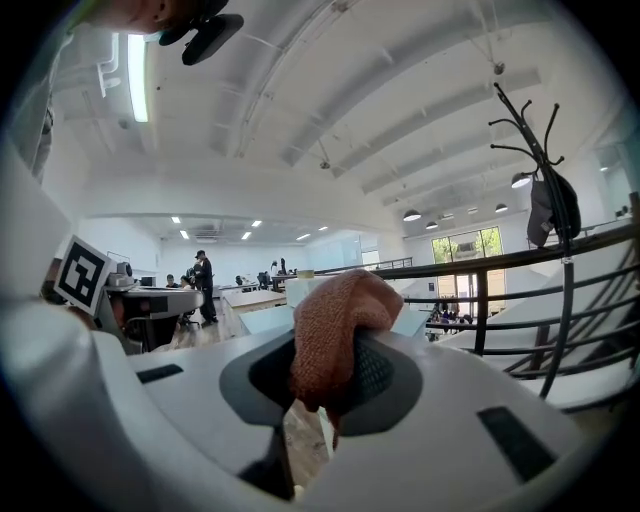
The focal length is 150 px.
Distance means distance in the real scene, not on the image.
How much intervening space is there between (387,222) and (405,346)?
21.851 ft

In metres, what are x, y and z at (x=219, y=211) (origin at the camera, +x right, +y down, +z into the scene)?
(-1.938, -0.755, 2.468)

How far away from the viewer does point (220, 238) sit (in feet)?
18.004

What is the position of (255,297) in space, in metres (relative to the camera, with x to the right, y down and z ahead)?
(-0.990, 0.671, 2.063)

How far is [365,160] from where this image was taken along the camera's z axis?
3.566 metres

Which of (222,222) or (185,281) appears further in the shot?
(222,222)

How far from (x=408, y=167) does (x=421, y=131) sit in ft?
4.646

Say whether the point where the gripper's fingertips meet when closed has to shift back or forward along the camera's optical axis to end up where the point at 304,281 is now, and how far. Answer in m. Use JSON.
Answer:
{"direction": "forward", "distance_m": 1.007}

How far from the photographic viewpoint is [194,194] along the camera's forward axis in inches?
85.05

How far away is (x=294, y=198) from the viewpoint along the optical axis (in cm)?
362.0

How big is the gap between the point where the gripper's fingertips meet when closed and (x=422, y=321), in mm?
824

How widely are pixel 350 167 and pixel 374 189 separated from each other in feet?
5.001

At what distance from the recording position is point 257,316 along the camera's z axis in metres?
1.106

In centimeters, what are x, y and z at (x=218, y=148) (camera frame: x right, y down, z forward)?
(-210.6, -208.3, 234.0)

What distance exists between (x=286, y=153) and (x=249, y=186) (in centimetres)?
120.9

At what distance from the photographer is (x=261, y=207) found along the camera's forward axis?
3.065 m

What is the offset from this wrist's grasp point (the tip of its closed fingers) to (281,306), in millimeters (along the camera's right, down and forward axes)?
(-401, 486, 1307)

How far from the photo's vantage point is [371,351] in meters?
0.069

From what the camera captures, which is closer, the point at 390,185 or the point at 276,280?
the point at 276,280

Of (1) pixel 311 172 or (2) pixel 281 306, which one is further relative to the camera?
(1) pixel 311 172

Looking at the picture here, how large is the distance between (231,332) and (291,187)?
11.681 feet

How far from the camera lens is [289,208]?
3518mm

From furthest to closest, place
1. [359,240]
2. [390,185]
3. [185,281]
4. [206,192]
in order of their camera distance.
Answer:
[359,240] → [390,185] → [185,281] → [206,192]

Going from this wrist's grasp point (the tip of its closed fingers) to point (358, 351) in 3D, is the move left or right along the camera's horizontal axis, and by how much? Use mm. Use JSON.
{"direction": "right", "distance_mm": 27}

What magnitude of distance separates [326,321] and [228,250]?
21.882 ft

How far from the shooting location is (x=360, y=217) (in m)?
5.179

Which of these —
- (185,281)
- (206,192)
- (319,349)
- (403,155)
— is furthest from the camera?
(403,155)
